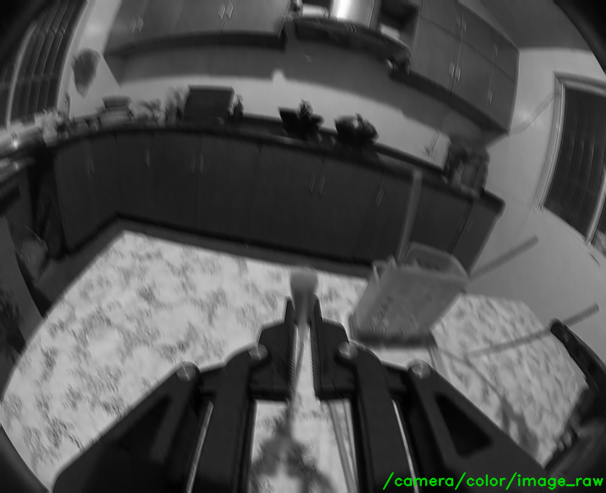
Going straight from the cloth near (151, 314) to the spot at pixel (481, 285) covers 7 ft.
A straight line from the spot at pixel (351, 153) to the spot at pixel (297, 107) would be 2 ft long.
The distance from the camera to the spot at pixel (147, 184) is 4 ft.
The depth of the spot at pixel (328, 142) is 5 ft.
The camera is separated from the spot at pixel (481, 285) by 5 ft.
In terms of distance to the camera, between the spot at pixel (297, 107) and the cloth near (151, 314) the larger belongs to the spot at pixel (297, 107).
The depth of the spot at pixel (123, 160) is 4 ft.
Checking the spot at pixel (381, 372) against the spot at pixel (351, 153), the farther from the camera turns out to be the spot at pixel (351, 153).
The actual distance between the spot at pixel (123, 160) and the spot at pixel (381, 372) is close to 6 ft.
